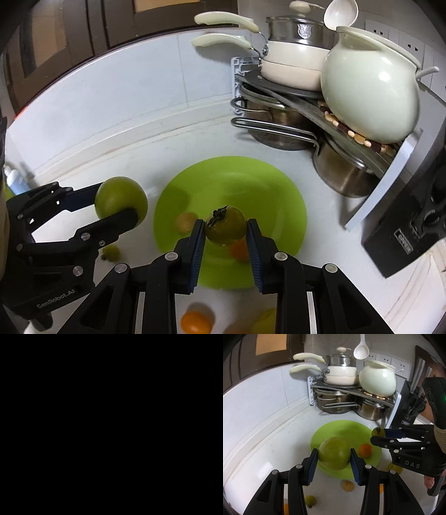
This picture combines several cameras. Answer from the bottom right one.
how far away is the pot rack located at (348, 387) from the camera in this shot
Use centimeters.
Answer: 31.0cm or so.
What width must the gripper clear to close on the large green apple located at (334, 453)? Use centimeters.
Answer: 4.2cm or so.
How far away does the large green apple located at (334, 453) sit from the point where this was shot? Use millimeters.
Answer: It's 98mm away.
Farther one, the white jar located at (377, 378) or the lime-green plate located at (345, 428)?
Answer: The lime-green plate, it's more distant.
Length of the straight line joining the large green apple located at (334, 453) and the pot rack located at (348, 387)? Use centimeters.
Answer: Close to 29.4cm.
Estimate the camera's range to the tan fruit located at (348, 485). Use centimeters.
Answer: 15.7cm, roughly.
